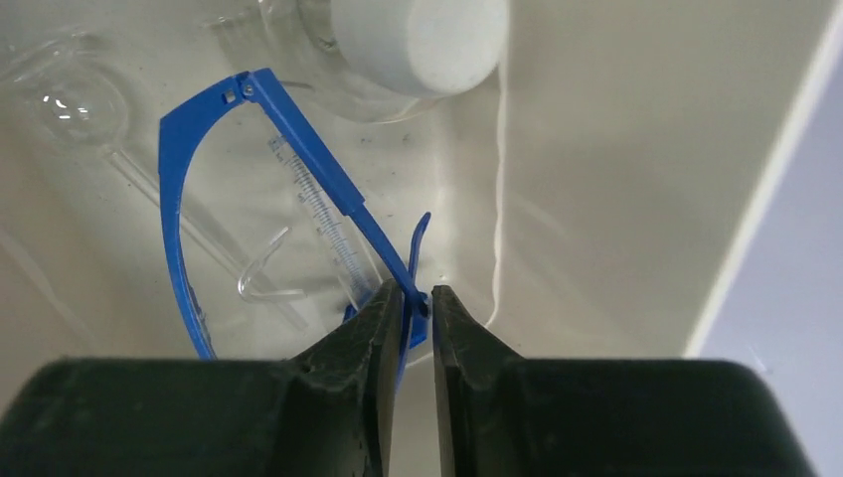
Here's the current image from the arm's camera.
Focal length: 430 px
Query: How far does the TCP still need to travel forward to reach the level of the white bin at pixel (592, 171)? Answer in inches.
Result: 1.4 in
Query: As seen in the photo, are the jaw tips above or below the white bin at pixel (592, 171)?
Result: below
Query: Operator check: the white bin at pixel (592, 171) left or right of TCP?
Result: right
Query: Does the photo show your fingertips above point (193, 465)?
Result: yes
